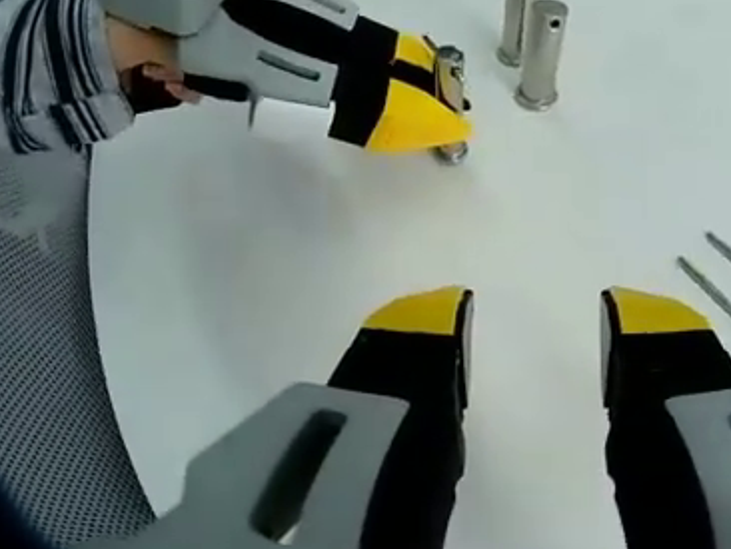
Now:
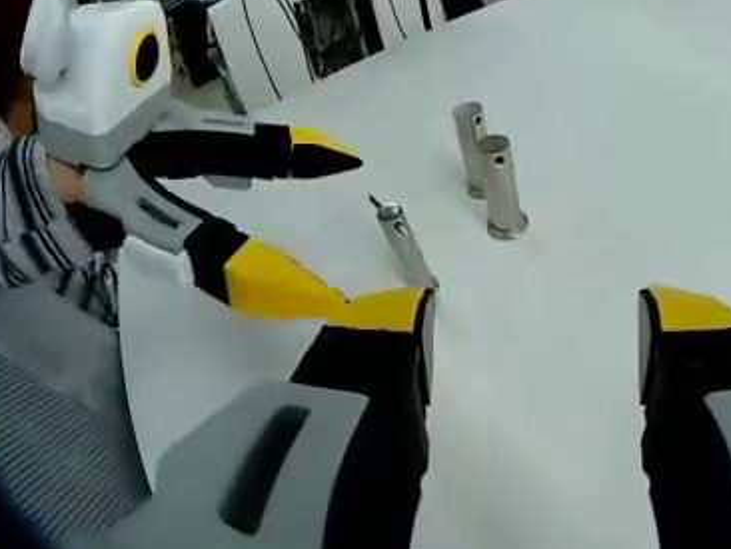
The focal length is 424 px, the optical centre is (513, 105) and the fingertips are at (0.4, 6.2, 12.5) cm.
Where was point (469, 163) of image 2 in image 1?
[509, 28]
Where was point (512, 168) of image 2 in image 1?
[561, 37]
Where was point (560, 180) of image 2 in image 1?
[592, 68]
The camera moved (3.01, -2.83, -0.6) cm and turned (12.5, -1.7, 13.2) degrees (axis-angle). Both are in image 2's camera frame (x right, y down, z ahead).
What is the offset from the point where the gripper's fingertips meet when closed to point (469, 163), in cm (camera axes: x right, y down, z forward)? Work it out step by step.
In image 1: (509, 28)
Lens distortion: small
With the camera's turn undone = (509, 28) rotated by (-12.5, 1.7, -13.2) degrees = (515, 122)
Shift in x = 515 - 469 = 46 px
Pixels from centre = 515 - 513 = 2 px
Depth = (focal length · move right - pixels from centre · move ahead) / shift = (424 · 3.01 - 2 · (-0.6)) / 46 = (1276.24 - (-1.2)) / 46 = 1277.44 / 46 = 27.8 cm
Right of the camera = (x - centre x) · depth / focal length = (469 - 513) · 27.8 / 424 = -2.9 cm
Down from the camera = (y - centre y) · depth / focal length = (163 - 105) · 27.8 / 424 = 3.8 cm
Offset = (right, down, depth) - fingertips = (-2.9, 3.8, 27.8) - (0.4, 6.2, 12.5) = (-3.3, -2.4, 15.3) cm
Between the fingers? no
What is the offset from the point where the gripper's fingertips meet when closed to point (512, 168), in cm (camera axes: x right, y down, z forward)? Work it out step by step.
In image 1: (561, 37)
Lens distortion: small
With the camera's turn undone = (561, 37) rotated by (-12.5, 1.7, -13.2) degrees = (567, 119)
Shift in x = 567 - 512 = 55 px
Pixels from centre = 567 - 513 = 54 px
Depth = (focal length · move right - pixels from centre · move ahead) / shift = (424 · 3.01 - 54 · (-0.6)) / 55 = (1276.24 - (-32.4)) / 55 = 1308.64 / 55 = 23.8 cm
Right of the camera = (x - centre x) · depth / focal length = (512 - 513) · 23.8 / 424 = -0.1 cm
Down from the camera = (y - centre y) · depth / focal length = (168 - 105) · 23.8 / 424 = 3.5 cm
Offset = (right, down, depth) - fingertips = (-0.1, 3.5, 23.8) - (0.4, 6.2, 12.5) = (-0.5, -2.7, 11.3) cm
Between the fingers? no
